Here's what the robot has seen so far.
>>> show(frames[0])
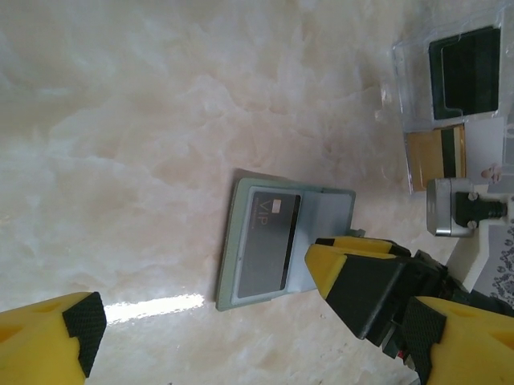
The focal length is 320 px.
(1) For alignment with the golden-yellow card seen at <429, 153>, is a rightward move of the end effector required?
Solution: Yes.
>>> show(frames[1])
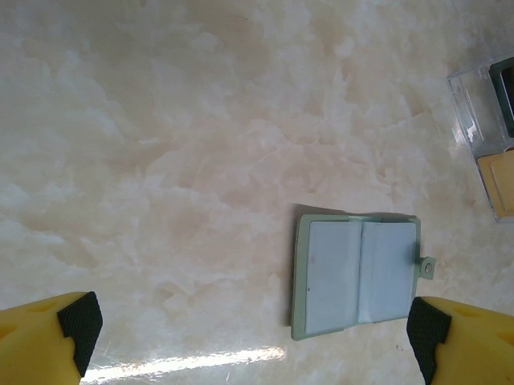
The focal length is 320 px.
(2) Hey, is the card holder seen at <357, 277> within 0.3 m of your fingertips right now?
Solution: Yes.
